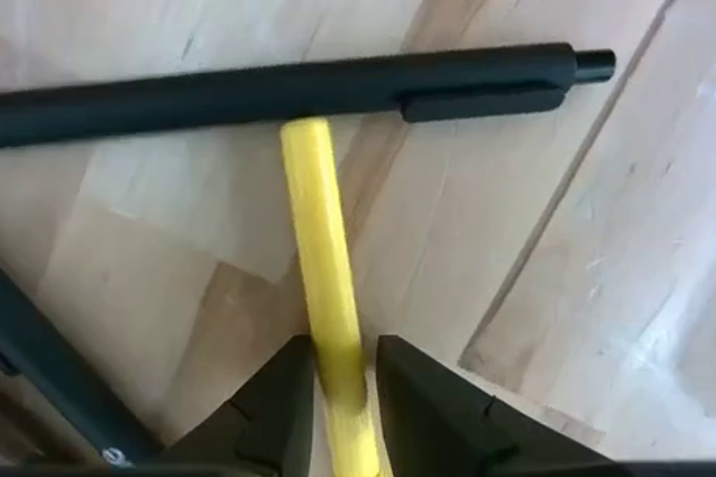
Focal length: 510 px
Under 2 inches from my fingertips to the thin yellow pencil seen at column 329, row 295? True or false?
true
